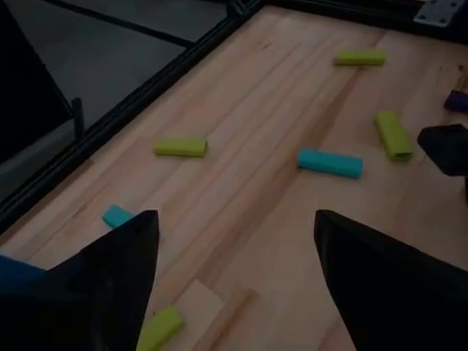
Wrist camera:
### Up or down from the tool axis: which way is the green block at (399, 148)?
down

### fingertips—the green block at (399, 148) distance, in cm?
37.8 centimeters

